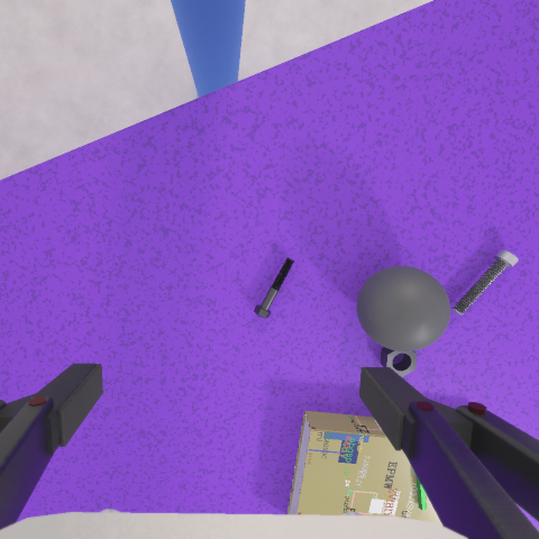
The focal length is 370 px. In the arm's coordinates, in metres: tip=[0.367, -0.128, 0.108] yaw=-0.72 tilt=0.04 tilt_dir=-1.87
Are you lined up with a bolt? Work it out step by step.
Bolt: at (273, 290)
Going straight down, the gripper lands at: (228, 276)
Error right in the picture ~ 0.038 m
Error up in the picture ~ -0.008 m
Picture right, in the arm's axes = (cos(yaw), sin(yaw)) = (cos(-0.72), sin(-0.72)) = (0.752, -0.659)
Picture up, in the arm's axes = (-sin(yaw), cos(yaw)) = (0.659, 0.752)
Move = error right * picture right + error up * picture up = 0.038 * (0.752, -0.659) + (-0.008) * (0.659, 0.752) = (0.023, -0.031) m
New position = tip + move = (0.367, -0.128) + (0.023, -0.031) = (0.390, -0.159) m
Distance to move = sqrt(0.023**2 + (-0.031)**2) = 0.039 m
Lined up (within 0.02 m)? 0.039 >= 0.02, so no
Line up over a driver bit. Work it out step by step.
Driver bit: at (421, 495)
Going straight down, the gripper lands at: (228, 276)
Error right in the picture ~ 0.171 m
Error up in the picture ~ -0.185 m
Picture right, in the arm's axes = (cos(yaw), sin(yaw)) = (cos(-0.72), sin(-0.72)) = (0.752, -0.659)
Picture up, in the arm's axes = (-sin(yaw), cos(yaw)) = (0.659, 0.752)
Move = error right * picture right + error up * picture up = 0.171 * (0.752, -0.659) + (-0.185) * (0.659, 0.752) = (0.007, -0.252) m
New position = tip + move = (0.367, -0.128) + (0.007, -0.252) = (0.374, -0.380) m
Distance to move = sqrt(0.007**2 + (-0.252)**2) = 0.252 m
Lined up before the move (within 0.02 m)? 0.252 >= 0.02, so no
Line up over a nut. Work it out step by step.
Nut: at (402, 365)
Going straight down, the gripper lands at: (228, 276)
Error right in the picture ~ 0.157 m
Error up in the picture ~ -0.077 m
Picture right, in the arm's axes = (cos(yaw), sin(yaw)) = (cos(-0.72), sin(-0.72)) = (0.752, -0.659)
Picture up, in the arm's axes = (-sin(yaw), cos(yaw)) = (0.659, 0.752)
Move = error right * picture right + error up * picture up = 0.157 * (0.752, -0.659) + (-0.077) * (0.659, 0.752) = (0.067, -0.161) m
New position = tip + move = (0.367, -0.128) + (0.067, -0.161) = (0.434, -0.289) m
Distance to move = sqrt(0.067**2 + (-0.161)**2) = 0.174 m
Lined up before the move (within 0.02 m)? 0.174 >= 0.02, so no
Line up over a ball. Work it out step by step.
Ball: at (403, 308)
Going straight down, the gripper lands at: (228, 276)
Error right in the picture ~ 0.122 m
Error up in the picture ~ -0.006 m
Picture right, in the arm's axes = (cos(yaw), sin(yaw)) = (cos(-0.72), sin(-0.72)) = (0.752, -0.659)
Picture up, in the arm's axes = (-sin(yaw), cos(yaw)) = (0.659, 0.752)
Move = error right * picture right + error up * picture up = 0.122 * (0.752, -0.659) + (-0.006) * (0.659, 0.752) = (0.088, -0.085) m
New position = tip + move = (0.367, -0.128) + (0.088, -0.085) = (0.455, -0.213) m
Distance to move = sqrt(0.088**2 + (-0.085)**2) = 0.122 m
Lined up before the move (within 0.02 m)? 0.122 >= 0.02, so no
